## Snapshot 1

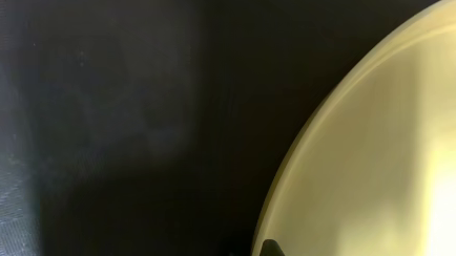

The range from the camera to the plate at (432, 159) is 4.4 inches.
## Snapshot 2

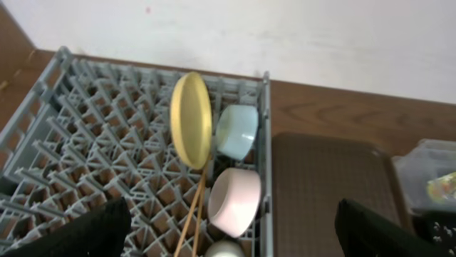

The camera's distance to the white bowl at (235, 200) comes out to 14.3 inches.
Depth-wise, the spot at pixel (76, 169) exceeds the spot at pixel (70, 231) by 16.6 inches.
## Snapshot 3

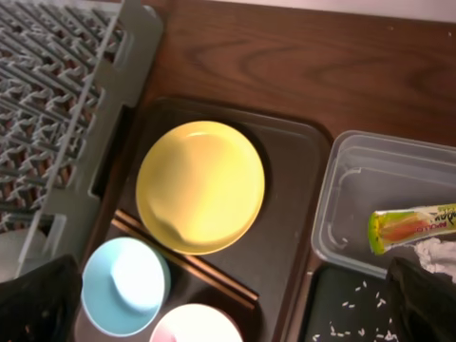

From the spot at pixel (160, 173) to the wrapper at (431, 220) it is 13.9 inches.
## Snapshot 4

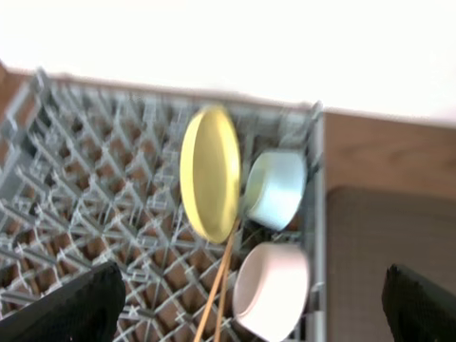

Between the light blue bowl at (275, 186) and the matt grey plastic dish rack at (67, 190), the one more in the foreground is the light blue bowl.
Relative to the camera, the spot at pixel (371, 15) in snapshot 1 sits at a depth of 4.0 inches.
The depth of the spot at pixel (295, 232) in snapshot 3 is 15.7 inches.
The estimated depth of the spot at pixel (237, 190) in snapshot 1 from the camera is 3.7 inches.
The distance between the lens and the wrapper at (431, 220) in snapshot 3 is 13.4 inches.
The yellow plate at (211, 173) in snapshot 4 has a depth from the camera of 17.2 inches.
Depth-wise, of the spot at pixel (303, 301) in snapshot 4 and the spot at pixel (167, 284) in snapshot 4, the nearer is the spot at pixel (303, 301) in snapshot 4.
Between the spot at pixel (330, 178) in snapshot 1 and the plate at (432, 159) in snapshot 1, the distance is 1.6 inches.
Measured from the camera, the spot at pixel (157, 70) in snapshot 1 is 3.3 inches away.
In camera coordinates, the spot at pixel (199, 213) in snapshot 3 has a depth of 17.1 inches.
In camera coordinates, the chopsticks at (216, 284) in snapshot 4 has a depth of 17.3 inches.
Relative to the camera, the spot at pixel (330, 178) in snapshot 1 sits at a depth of 4.0 inches.
